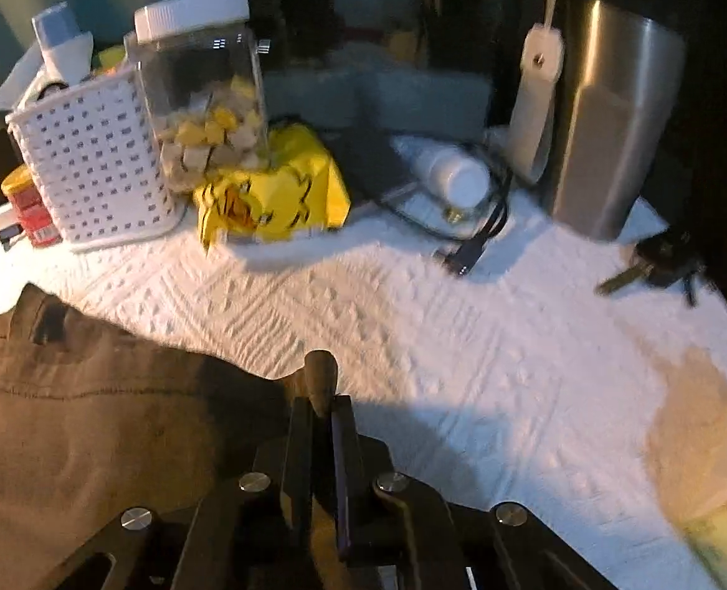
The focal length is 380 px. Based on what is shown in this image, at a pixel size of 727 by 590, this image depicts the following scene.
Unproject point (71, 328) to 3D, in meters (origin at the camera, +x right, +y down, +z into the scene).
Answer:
(-0.132, 0.014, 0.138)

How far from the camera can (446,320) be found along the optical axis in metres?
0.175

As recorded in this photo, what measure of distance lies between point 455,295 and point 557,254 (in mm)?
81

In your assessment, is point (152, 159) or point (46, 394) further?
point (152, 159)

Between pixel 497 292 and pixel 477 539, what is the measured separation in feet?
0.461

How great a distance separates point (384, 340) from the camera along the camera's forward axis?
6.58 inches

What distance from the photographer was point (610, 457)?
124 mm

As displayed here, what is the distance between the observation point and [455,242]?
0.208 meters

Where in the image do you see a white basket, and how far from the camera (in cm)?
[94,173], 18.4 cm

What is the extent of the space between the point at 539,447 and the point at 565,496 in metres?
0.023

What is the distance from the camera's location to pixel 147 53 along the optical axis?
151 millimetres

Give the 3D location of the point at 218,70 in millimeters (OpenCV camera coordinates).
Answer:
(-72, -118, 166)

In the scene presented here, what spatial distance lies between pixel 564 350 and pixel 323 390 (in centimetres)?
11.6

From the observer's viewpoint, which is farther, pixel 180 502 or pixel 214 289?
pixel 214 289

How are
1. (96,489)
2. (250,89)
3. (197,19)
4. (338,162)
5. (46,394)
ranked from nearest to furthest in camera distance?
(96,489) < (46,394) < (197,19) < (250,89) < (338,162)

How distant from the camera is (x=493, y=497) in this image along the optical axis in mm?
117

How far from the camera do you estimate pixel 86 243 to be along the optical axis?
0.214m

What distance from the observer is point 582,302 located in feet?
0.605
